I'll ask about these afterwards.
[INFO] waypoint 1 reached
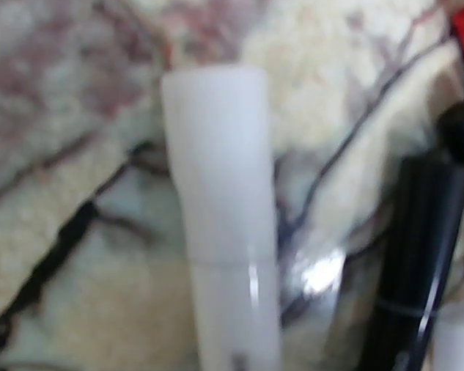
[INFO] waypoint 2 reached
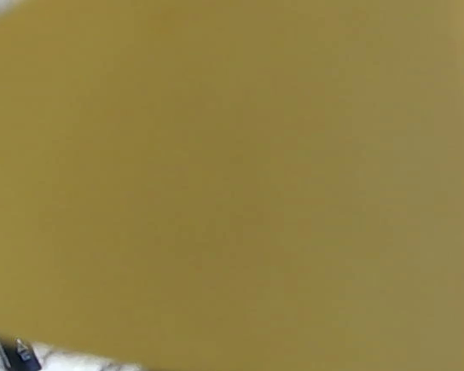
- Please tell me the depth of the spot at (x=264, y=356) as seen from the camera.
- The camera is 3.2 cm from the spot at (x=264, y=356).
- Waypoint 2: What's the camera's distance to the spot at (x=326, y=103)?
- The depth is 2.8 cm.
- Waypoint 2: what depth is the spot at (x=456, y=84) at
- Its depth is about 2.7 cm.
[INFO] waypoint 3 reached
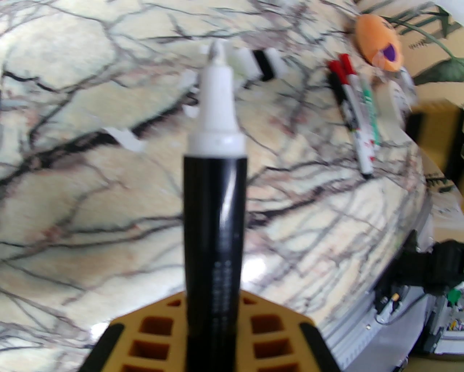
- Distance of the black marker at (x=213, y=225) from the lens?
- 4.8 cm.
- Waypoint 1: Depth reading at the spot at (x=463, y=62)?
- The spot at (x=463, y=62) sits about 10.5 cm away.
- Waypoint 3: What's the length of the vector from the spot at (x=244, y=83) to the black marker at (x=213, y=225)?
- I'd say 19.2 cm.
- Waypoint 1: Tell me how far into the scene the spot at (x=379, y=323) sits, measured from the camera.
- 9.6 cm from the camera.
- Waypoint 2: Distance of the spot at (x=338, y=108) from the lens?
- That's 2.8 cm.
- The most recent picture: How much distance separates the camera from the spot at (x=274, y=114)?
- About 22.0 cm.
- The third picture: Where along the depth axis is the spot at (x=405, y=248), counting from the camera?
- It's about 31.0 cm away.
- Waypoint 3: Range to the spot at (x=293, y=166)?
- I'd estimate 22.1 cm.
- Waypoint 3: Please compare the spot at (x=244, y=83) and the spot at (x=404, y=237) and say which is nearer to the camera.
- The spot at (x=244, y=83), by the look of it.
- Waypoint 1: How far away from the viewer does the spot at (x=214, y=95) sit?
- Maybe 7.5 cm.
